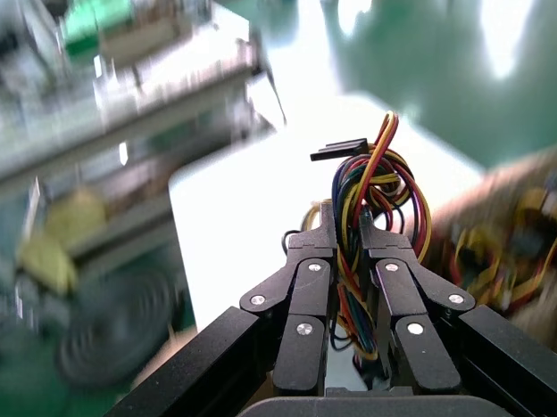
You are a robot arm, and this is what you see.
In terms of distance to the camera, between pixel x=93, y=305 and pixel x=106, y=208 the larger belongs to pixel x=106, y=208.
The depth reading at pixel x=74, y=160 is 120 cm.
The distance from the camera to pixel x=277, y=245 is 69 cm.
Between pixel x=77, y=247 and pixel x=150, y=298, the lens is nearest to pixel x=150, y=298.
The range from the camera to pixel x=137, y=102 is 121 cm.
